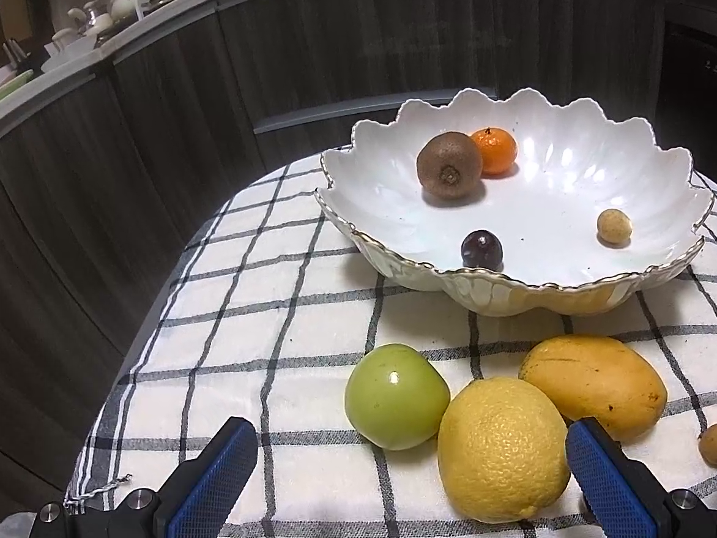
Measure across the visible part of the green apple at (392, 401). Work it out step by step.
Physical span ≈ 4.3 cm
Edge pixels: (362, 435), (429, 363)
Span in the image = sqrt((429 - 362)^2 + (435 - 363)^2) = 98 px
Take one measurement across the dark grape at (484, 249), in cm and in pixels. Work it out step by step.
Physical span ≈ 2.7 cm
Edge pixels: (461, 246), (502, 252)
Span in the image = sqrt((502 - 461)^2 + (252 - 246)^2) = 41 px
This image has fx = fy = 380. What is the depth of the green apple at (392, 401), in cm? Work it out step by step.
Distance = focal length * physical span / span in the image = 380 * 4.3 / 98 = 16.7 cm
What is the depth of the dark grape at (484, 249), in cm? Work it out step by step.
Distance = focal length * physical span / span in the image = 380 * 2.7 / 41 = 25.0 cm
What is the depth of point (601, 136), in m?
0.293
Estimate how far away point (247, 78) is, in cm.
68.6
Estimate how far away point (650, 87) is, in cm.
64.3
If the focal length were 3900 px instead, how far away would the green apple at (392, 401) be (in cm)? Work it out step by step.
Distance = focal length * physical span / span in the image = 3900 * 4.3 / 98 = 171.1 cm
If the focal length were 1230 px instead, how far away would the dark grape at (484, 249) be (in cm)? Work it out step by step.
Distance = focal length * physical span / span in the image = 1230 * 2.7 / 41 = 81.0 cm
